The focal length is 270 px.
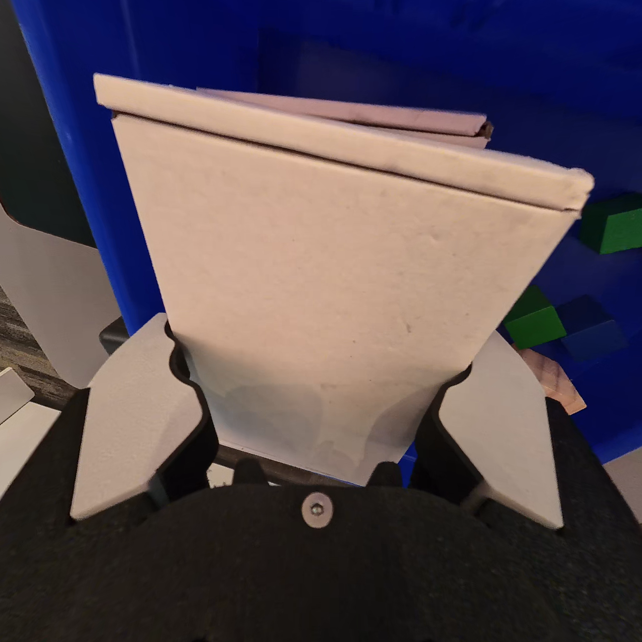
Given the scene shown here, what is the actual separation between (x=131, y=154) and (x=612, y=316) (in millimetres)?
254

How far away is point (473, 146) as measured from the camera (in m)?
0.075

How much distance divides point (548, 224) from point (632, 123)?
0.128 meters

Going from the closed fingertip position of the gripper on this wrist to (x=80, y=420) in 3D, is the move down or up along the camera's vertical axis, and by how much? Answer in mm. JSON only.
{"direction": "down", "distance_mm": 34}

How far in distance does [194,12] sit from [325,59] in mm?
60

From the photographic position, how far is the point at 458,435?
2.63 inches

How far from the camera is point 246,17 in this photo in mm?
114

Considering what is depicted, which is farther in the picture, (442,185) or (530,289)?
(530,289)

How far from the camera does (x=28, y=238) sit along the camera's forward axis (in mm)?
241

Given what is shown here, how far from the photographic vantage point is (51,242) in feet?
0.782

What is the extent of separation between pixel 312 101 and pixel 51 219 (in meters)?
0.265

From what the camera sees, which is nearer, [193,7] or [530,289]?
[193,7]

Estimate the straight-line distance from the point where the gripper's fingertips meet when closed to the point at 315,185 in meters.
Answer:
0.087

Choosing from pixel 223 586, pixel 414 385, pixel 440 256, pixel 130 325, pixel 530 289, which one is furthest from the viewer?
pixel 530 289

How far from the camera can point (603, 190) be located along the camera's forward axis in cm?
13.4

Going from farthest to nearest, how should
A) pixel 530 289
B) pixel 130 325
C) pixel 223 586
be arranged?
pixel 530 289 > pixel 130 325 > pixel 223 586

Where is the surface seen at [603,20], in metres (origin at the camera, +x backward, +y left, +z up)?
(-0.062, -0.065, 0.070)

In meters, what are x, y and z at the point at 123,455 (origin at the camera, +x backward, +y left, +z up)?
(-0.061, 0.045, -0.030)

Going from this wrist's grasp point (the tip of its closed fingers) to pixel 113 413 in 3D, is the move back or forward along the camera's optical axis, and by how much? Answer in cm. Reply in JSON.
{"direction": "back", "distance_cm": 7.3}

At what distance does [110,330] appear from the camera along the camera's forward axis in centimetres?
20.8

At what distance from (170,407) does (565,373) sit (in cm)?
26.2

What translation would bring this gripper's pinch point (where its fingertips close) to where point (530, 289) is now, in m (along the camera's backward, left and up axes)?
(-0.021, -0.130, 0.011)

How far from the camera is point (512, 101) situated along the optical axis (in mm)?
122

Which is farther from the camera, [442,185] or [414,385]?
[414,385]

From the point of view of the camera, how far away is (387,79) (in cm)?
12.7

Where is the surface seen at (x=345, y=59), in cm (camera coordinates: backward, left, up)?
(-12.5, -1.1, 12.2)

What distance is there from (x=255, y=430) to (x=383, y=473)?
0.088m
